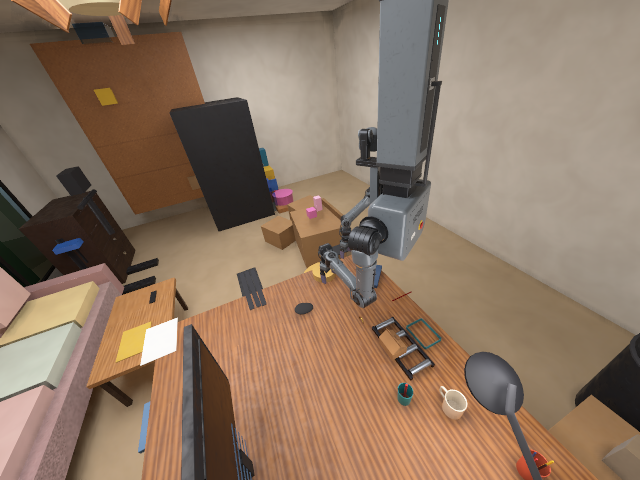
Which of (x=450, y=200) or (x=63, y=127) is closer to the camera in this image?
(x=450, y=200)

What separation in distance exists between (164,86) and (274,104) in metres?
1.85

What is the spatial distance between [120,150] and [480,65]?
15.135 feet

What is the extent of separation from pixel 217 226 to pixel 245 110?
6.048 ft

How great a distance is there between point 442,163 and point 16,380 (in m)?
4.49

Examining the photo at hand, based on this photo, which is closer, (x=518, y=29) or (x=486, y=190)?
(x=518, y=29)

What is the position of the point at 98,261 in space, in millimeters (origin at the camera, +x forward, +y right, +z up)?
(3075, -2750, -267)

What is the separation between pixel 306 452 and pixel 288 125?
5077 millimetres

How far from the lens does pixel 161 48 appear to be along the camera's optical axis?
10.565ft

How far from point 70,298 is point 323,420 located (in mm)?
2712

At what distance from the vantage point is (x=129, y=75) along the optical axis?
10.565ft

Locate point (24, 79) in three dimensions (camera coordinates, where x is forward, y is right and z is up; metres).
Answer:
(3.292, -3.928, 2.133)

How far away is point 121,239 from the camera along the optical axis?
3652mm

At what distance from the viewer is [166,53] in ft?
10.70

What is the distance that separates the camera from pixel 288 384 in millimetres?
1290

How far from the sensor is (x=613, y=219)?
195.0cm

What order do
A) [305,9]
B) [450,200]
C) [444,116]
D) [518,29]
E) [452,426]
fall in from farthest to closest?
[305,9] > [450,200] > [444,116] > [518,29] > [452,426]

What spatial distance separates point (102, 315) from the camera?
7.783 feet

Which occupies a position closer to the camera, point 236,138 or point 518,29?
point 518,29

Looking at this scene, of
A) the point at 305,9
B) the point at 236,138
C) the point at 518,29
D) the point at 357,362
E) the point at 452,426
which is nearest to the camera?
the point at 452,426

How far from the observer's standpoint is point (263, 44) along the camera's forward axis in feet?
13.64

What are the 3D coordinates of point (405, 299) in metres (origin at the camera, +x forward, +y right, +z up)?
(1.652, 0.570, -0.397)

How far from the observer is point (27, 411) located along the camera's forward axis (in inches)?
60.73
